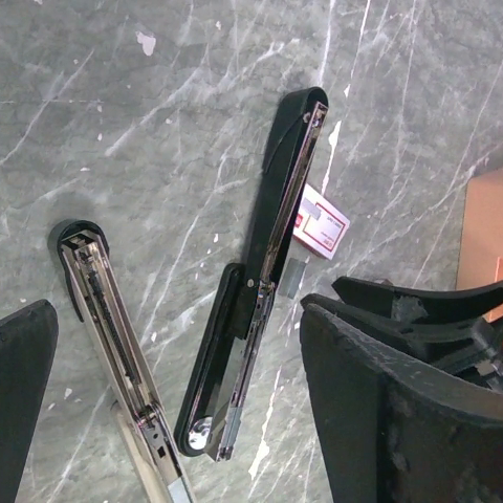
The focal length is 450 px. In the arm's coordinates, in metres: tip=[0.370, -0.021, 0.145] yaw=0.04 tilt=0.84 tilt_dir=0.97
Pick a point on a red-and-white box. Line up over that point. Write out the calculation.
Red-and-white box: at (321, 222)
Spot straight below the gripper: (66, 241)
Offset right in the image ≈ 0.213 m
Offset up in the image ≈ -0.011 m (as if seen from straight overhead; perspective puts the point's pixel above the landing spot)
Image right, in the arm's axes = (cos(yaw), sin(yaw)) = (cos(0.04), sin(0.04)) = (0.999, 0.040)
Image up, in the arm's axes = (-sin(yaw), cos(yaw)) = (-0.040, 0.999)
Move = offset right × image right + offset up × image up = 0.213 × (0.999, 0.040) + (-0.011) × (-0.040, 0.999) = (0.213, -0.002) m
New position = tip + move = (0.370, -0.021) + (0.213, -0.002) = (0.583, -0.023) m
Distance to move = √(0.213² + (-0.002)²) = 0.213 m
Lined up to begin with (within 0.02 m)? 0.213 ≥ 0.02, so no
